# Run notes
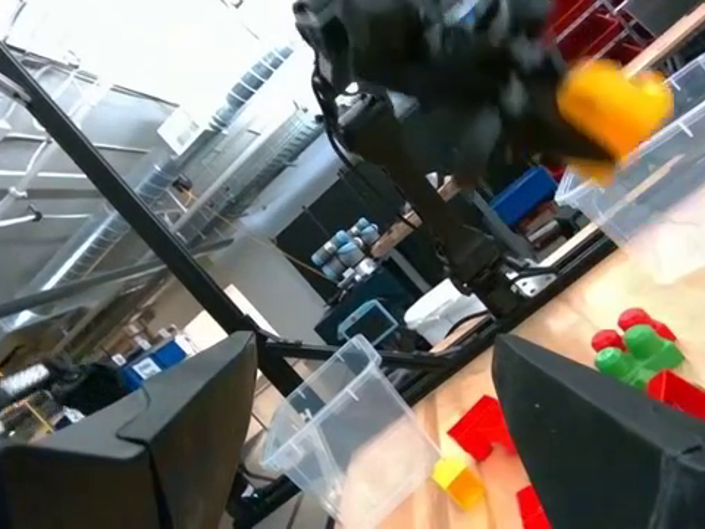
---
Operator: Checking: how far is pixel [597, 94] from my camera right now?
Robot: It's about 335 millimetres away.
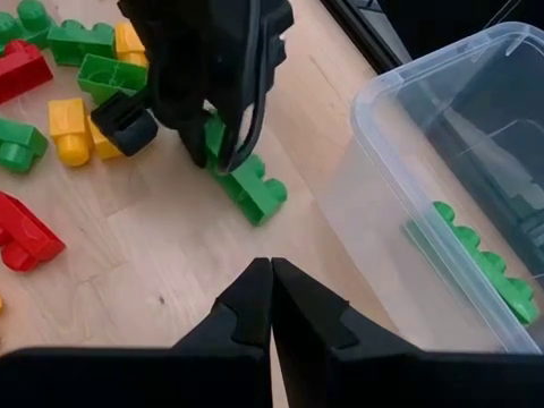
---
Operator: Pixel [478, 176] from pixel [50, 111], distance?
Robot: Just about 416 millimetres.
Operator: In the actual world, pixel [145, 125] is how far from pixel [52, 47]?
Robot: That's roughly 157 millimetres.
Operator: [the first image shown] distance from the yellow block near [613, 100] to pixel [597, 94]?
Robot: Around 11 millimetres.
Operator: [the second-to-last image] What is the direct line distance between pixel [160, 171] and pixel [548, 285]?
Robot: About 4305 millimetres, straight-line.
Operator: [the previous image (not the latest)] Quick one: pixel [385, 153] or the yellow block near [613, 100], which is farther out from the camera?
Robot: Pixel [385, 153] sits farther back.
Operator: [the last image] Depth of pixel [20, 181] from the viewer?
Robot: About 316 millimetres from the camera.
